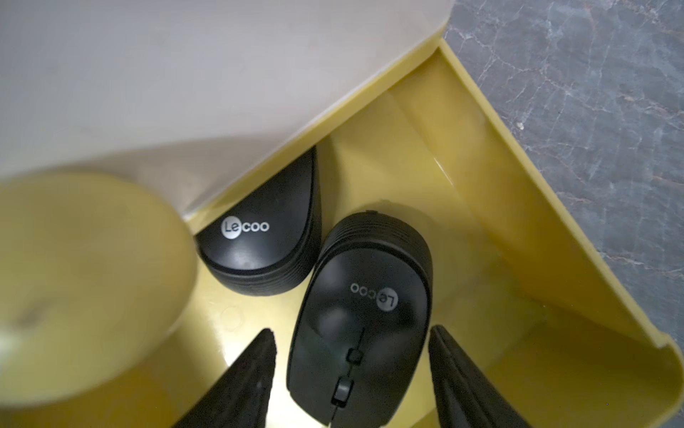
- three-part fingertip move to the black mouse at (367, 306) (cm; positive means right and up and forward): 0.8, 1.3, 0.6
